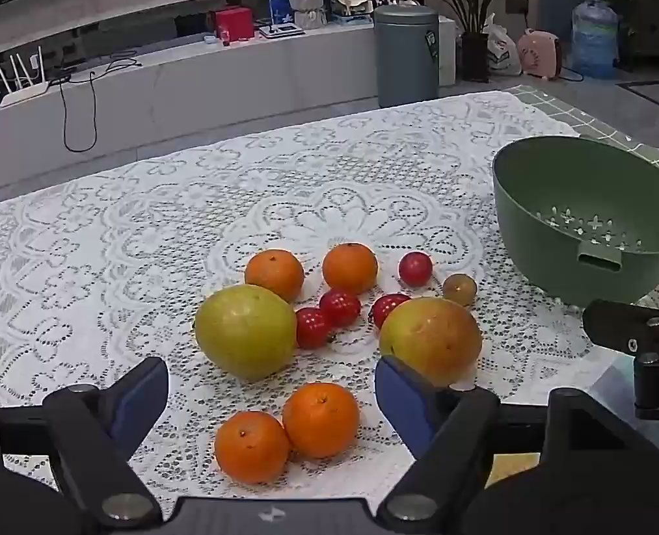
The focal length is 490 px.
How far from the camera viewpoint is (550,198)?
1.537 ft

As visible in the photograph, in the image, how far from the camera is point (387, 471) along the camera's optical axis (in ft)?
0.904

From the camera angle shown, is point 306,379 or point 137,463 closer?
point 137,463

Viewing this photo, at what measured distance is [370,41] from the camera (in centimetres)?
181.9

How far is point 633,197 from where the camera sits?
0.421 metres

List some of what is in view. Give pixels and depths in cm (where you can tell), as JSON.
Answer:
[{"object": "green mango", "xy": [246, 330], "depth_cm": 30.5}, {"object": "lace tablecloth", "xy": [74, 259]}, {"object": "red-yellow mango", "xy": [432, 340], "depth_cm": 29.1}]

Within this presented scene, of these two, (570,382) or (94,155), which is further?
(94,155)

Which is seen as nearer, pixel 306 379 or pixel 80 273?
pixel 306 379

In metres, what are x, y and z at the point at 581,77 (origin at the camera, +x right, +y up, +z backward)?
(1.386, 0.994, -2.221)

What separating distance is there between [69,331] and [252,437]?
221 millimetres

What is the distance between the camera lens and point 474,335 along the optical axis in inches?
12.04

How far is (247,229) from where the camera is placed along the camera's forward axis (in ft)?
1.604

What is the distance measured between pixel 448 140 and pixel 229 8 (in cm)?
157.5

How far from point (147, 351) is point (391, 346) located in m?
0.192

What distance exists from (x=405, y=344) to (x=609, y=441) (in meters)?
0.221

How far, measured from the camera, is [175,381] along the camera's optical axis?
0.336 meters

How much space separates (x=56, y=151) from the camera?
159.6 cm

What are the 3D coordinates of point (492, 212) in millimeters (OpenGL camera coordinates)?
(170, 56, -484)
